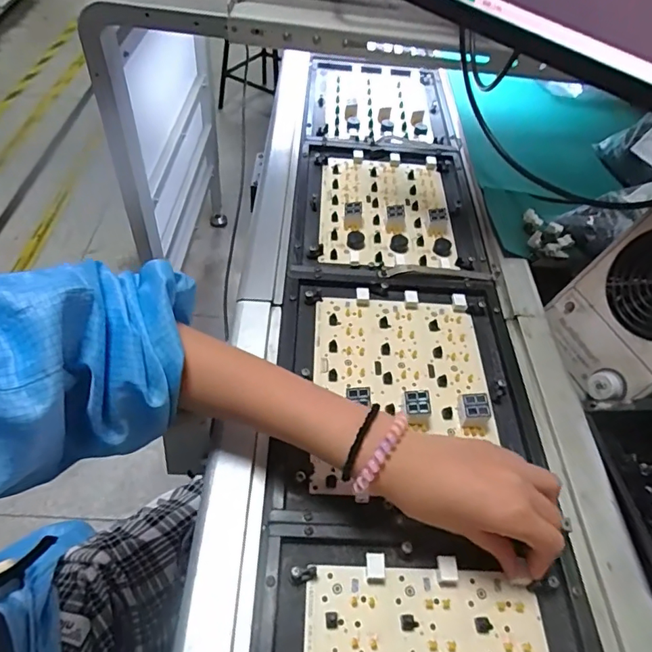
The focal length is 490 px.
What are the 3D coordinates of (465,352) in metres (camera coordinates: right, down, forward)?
(0.142, 0.026, 0.492)

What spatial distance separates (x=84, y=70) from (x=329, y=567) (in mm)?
2612

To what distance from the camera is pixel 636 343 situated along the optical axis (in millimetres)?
485

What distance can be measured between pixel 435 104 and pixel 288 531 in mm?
728

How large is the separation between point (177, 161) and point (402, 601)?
1.038 m

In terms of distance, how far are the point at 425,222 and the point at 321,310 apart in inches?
7.89

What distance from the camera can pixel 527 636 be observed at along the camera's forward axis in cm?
33.8

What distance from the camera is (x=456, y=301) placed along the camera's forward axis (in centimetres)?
52.8

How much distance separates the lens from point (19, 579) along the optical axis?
0.536 metres

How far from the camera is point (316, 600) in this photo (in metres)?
0.342

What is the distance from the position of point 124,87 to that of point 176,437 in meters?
0.662

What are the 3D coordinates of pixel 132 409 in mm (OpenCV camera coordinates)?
(-134, 58, 337)

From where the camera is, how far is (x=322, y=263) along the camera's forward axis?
559 mm

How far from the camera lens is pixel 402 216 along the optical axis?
1.967 feet

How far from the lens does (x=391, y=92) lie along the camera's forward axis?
82.4 cm

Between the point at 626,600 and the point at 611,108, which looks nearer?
the point at 626,600

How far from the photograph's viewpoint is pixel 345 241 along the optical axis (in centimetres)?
58.4

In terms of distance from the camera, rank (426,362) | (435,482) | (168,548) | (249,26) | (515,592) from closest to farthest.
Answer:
(435,482)
(515,592)
(426,362)
(168,548)
(249,26)

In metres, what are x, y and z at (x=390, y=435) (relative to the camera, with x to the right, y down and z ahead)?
(0.044, 0.075, 0.331)

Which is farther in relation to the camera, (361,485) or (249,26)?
(249,26)

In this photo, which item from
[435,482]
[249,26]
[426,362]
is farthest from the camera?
[249,26]

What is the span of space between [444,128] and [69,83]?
2240 millimetres

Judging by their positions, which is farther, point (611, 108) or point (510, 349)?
point (611, 108)
